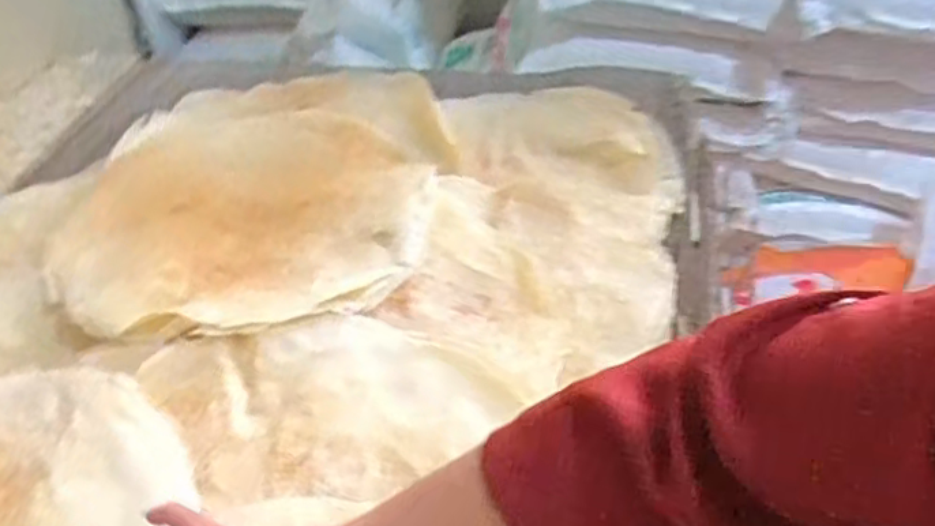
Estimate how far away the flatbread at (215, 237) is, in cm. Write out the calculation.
Endpoints: (47, 249), (421, 215)
Real size ~ 35.4 cm
Size in pixels = sqrt((421 - 47)**2 + (249 - 215)**2) = 376 px
Focal length ~ 800 px
Depth = focal length * real size / size in pixels = 800 * 35.4 / 376 = 75.3 cm
